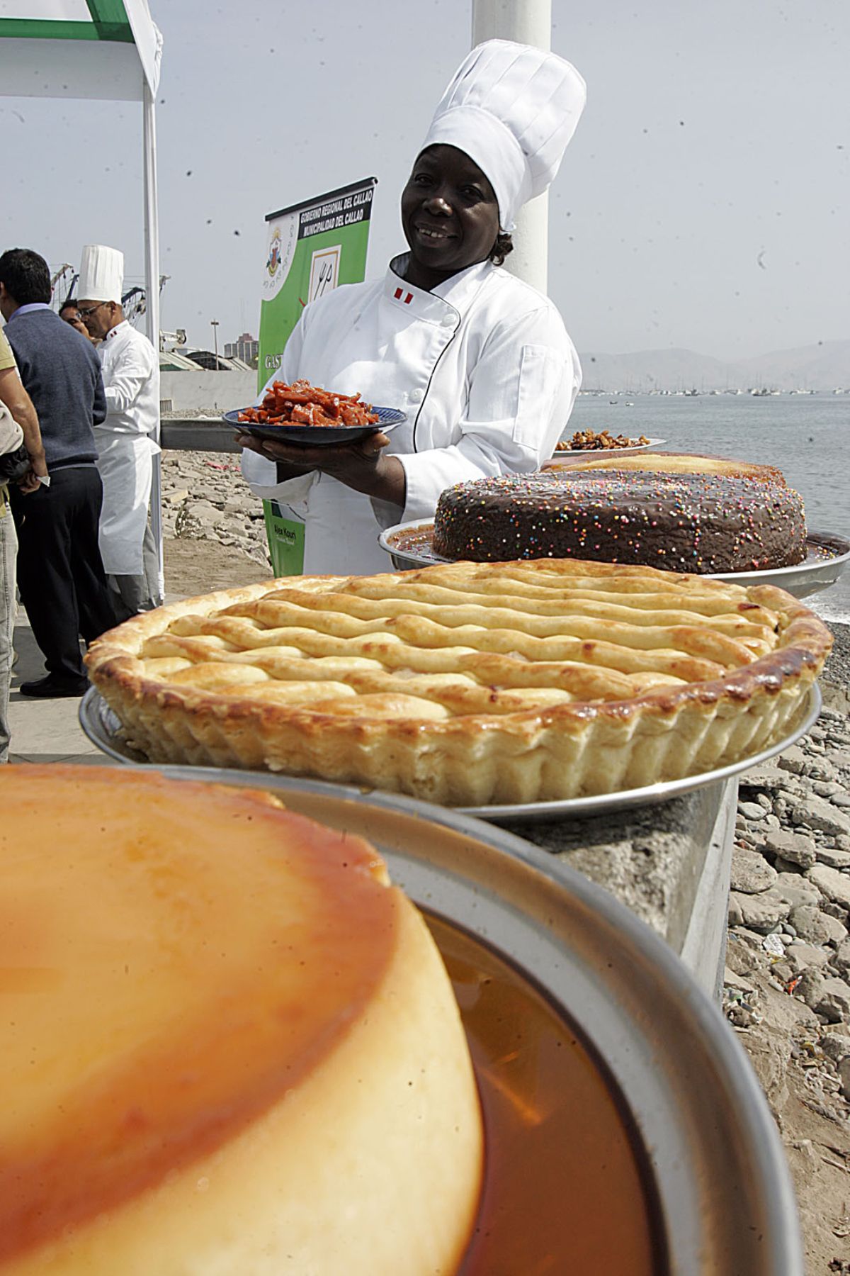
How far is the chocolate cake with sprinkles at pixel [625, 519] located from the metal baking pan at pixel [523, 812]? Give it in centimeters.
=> Straight line: 67.2 centimeters.
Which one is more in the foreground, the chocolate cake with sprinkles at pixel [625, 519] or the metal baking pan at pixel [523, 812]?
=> The metal baking pan is closer.
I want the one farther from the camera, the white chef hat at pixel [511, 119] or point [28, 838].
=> The white chef hat at pixel [511, 119] is further.
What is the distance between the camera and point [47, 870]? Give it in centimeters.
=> It's roughly 78.3 centimeters from the lens.
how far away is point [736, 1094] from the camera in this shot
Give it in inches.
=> Maybe 29.2 inches.
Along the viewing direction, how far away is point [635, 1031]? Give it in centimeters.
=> The depth is 77.8 centimeters.
